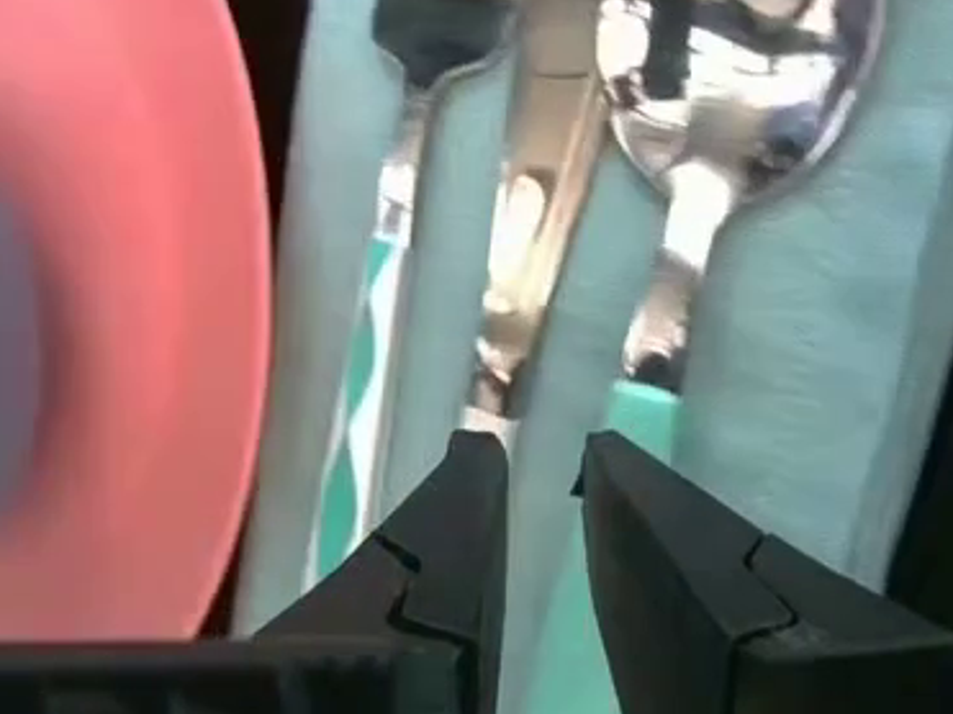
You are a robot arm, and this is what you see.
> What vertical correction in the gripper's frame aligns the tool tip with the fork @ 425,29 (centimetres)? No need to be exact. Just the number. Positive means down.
-5
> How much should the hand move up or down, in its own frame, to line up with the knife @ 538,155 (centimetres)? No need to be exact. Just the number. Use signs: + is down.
-4
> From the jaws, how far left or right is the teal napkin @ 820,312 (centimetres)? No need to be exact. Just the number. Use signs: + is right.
+4
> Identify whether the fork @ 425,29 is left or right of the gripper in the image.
left
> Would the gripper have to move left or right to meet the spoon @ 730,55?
right
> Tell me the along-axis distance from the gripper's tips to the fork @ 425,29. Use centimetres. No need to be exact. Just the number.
5
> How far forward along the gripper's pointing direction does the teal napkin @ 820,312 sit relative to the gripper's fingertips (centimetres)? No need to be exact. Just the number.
1
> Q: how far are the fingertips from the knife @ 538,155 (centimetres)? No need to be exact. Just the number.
5
